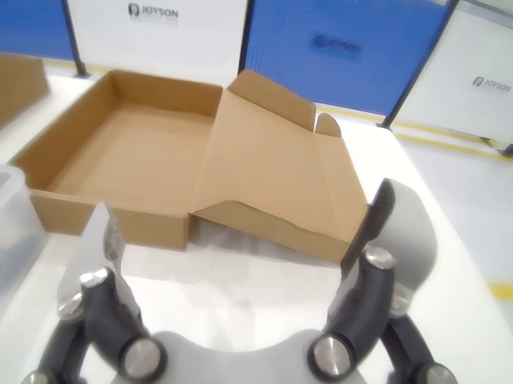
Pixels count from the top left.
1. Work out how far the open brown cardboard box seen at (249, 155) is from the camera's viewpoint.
364 mm
